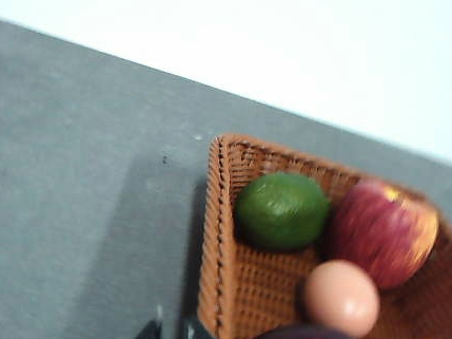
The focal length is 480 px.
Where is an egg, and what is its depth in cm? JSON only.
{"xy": [340, 297], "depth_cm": 28.9}
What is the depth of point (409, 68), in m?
0.665
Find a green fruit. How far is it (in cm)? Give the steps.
Pixel: (282, 207)
Endpoints: (235, 211), (328, 211)
Size in the image = 328 − 235 = 93 px
True size ≈ 7.1 cm
Depth = focal length × true size / size in the image = 480 × 7.1 / 93 = 36.6 cm
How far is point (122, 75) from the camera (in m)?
0.643
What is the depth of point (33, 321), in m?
0.265
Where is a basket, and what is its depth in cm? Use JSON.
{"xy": [451, 303], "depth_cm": 32.6}
